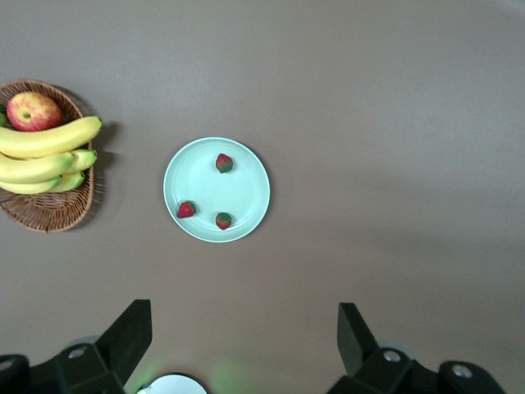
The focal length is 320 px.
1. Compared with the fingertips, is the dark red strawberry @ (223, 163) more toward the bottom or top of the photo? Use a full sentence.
The dark red strawberry @ (223, 163) is nearer the top of the photo than the fingertips.
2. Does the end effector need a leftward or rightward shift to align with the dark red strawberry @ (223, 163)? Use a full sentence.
In the photo, the dark red strawberry @ (223, 163) is found to the left of the gripper.
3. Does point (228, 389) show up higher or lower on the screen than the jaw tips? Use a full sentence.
In the frame, point (228, 389) appears lower than the jaw tips.
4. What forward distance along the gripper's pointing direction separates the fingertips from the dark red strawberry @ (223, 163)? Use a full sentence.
The dark red strawberry @ (223, 163) lies ahead of the gripper tips, along the gripper axis, by 425 millimeters.
